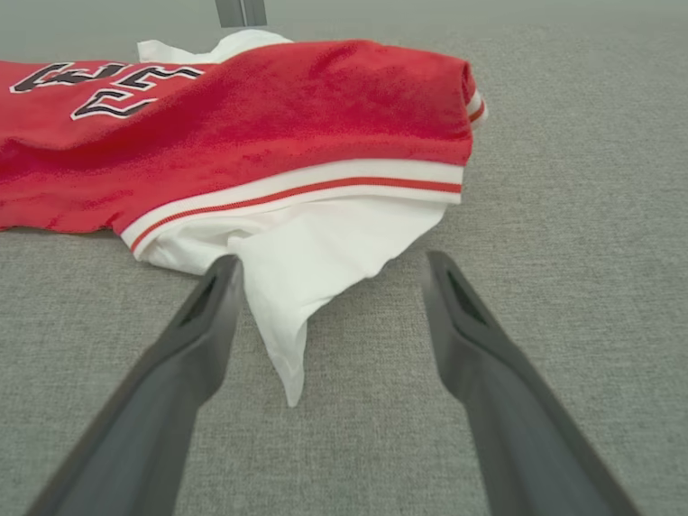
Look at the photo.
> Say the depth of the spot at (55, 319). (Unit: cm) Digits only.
19.1
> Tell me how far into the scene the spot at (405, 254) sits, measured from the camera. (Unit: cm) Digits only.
21.1
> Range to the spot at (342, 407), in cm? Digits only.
17.2
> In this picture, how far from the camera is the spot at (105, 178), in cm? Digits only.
22.5
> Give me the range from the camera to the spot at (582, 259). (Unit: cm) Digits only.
21.0
